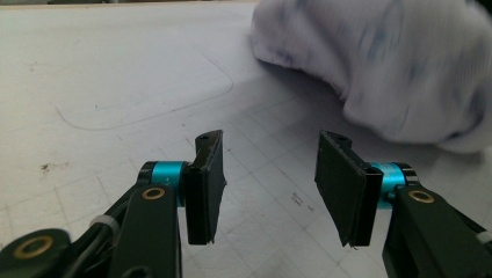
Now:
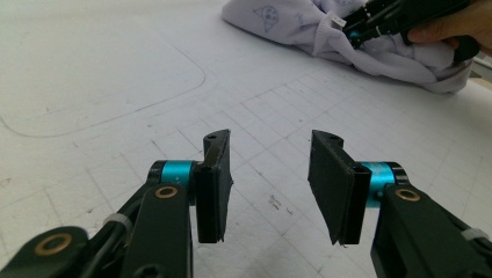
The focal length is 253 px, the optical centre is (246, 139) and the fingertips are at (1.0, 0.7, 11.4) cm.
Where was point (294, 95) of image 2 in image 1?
[315, 104]
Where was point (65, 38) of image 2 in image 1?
[109, 46]
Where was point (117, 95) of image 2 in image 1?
[155, 97]
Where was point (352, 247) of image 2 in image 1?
[362, 249]
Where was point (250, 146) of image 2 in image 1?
[274, 147]
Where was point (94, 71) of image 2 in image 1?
[135, 75]
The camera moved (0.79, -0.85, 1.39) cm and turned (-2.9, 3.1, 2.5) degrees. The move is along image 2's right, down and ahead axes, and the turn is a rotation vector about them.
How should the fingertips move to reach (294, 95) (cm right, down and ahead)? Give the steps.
Same point in image 1: (315, 104)
Lens distortion: small
With the camera's turn undone = (315, 104) rotated by (2.9, -3.1, -2.5) degrees = (299, 89)
Shift in y = 89 - 95 = -6 px, too small to triangulate
Depth by eye ≈ 23.2 cm
Right of the camera = (x - centre x) · depth / focal length = (294 - 246) · 23.2 / 253 = 4.4 cm
Down from the camera = (y - centre y) · depth / focal length = (95 - 139) · 23.2 / 253 = -4.0 cm
From the fingertips = (right, down, depth) - fingertips = (4.4, -4.0, 23.2) - (1.0, 0.7, 11.4) = (3.4, -4.7, 11.8) cm
Between the fingers? no
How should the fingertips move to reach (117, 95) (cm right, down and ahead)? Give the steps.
Same point in image 1: (155, 97)
Lens distortion: small
With the camera's turn undone = (155, 97) rotated by (2.9, -3.1, -2.5) degrees = (136, 87)
Shift in x = 136 - 117 = 19 px
Pixels from centre = 136 - 246 = -110 px
Depth = (focal length · move right - pixels from centre · move ahead) / shift = (253 · 0.79 - (-110) · 1.39) / 19 = (199.87 - (-152.9)) / 19 = 352.77 / 19 = 18.6 cm
Right of the camera = (x - centre x) · depth / focal length = (117 - 246) · 18.6 / 253 = -9.5 cm
Down from the camera = (y - centre y) · depth / focal length = (95 - 139) · 18.6 / 253 = -3.2 cm
From the fingertips = (right, down, depth) - fingertips = (-9.5, -3.2, 18.6) - (1.0, 0.7, 11.4) = (-10.5, -3.9, 7.2) cm
Between the fingers? no
